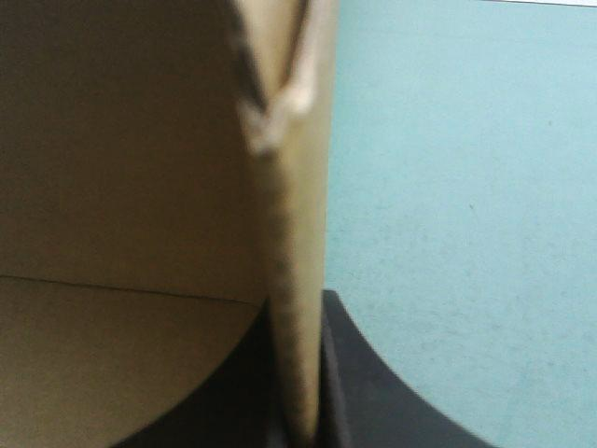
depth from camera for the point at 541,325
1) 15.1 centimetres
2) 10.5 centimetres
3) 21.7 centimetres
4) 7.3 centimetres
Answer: 3)
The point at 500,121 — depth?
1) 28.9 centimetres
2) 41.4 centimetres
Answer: 1)
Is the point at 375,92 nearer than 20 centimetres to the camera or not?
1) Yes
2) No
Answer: 2)
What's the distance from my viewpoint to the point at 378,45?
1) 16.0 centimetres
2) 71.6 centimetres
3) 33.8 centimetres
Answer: 3)
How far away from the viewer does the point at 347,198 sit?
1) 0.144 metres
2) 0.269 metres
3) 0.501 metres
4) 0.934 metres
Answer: 2)
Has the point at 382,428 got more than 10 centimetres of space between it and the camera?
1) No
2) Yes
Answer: 1)
